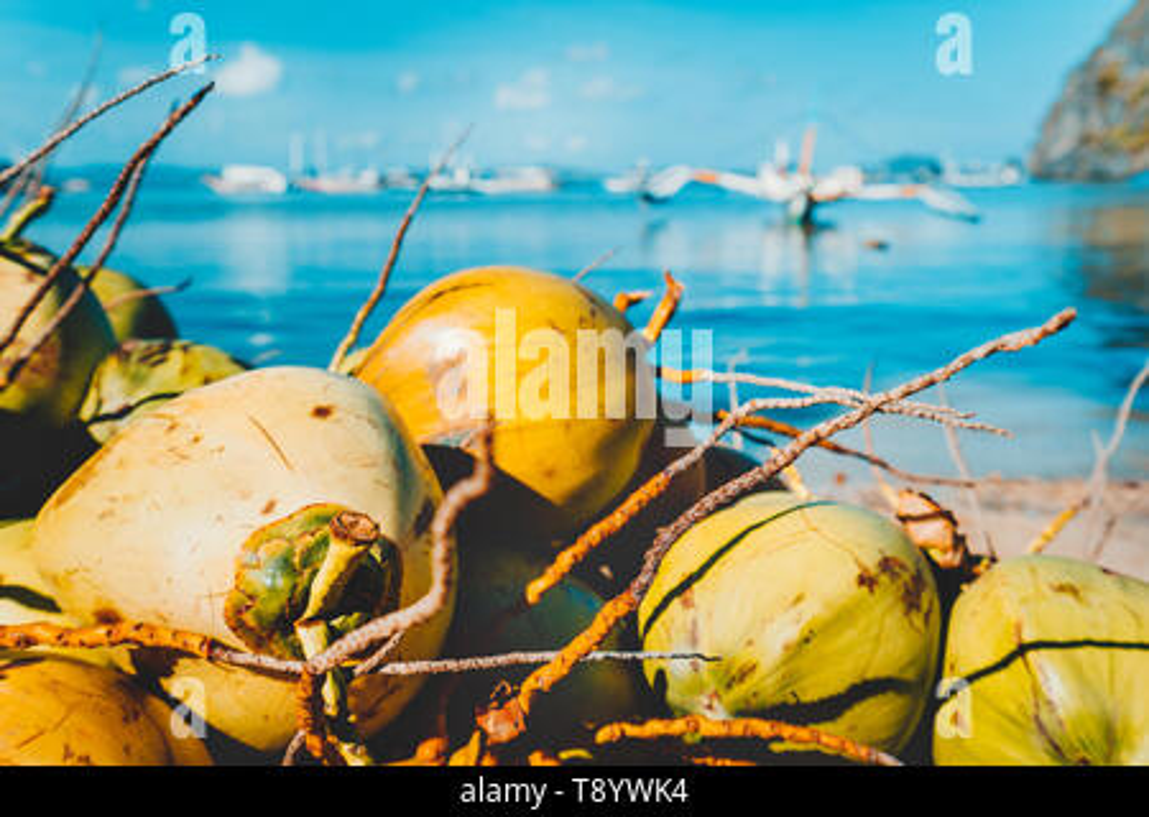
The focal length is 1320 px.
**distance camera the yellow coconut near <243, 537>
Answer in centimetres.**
67.6 cm

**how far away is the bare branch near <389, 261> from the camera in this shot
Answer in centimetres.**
87.0 cm

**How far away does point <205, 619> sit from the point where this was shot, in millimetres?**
677 mm

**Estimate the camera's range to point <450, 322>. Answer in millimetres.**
874 mm

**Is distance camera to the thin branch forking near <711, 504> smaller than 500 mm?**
no

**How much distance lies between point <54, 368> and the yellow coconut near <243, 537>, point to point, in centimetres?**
28.0 cm

